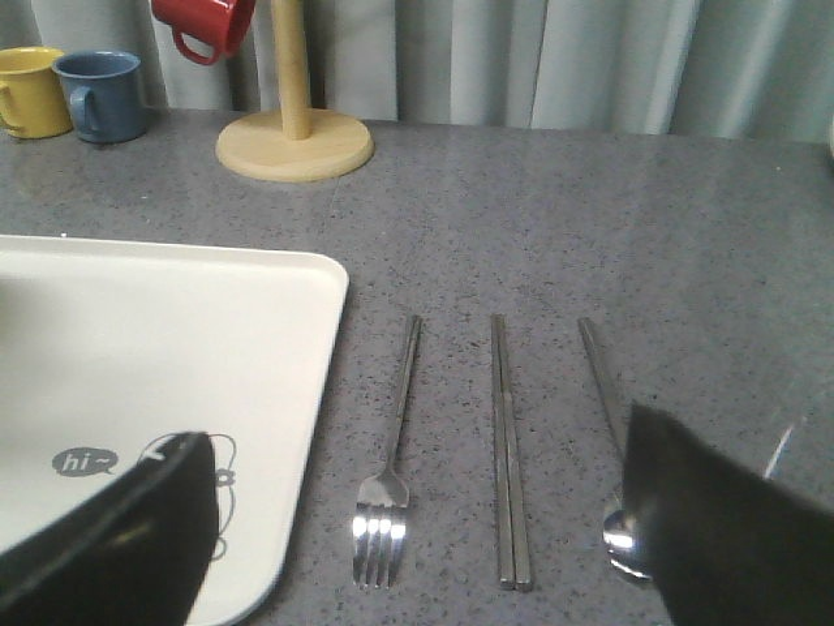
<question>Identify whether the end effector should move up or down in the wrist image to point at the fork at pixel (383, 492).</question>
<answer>down</answer>
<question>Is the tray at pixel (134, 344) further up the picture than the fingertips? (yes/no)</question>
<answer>yes</answer>
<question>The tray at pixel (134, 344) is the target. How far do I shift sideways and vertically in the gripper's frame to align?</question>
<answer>left: 17.5 cm / down: 9.4 cm</answer>
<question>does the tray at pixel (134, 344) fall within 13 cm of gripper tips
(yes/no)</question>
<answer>no</answer>
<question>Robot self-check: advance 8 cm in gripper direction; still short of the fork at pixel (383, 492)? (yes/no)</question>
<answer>yes</answer>
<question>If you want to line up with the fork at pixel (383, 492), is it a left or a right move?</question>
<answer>left</answer>
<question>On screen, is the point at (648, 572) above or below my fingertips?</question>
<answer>below</answer>
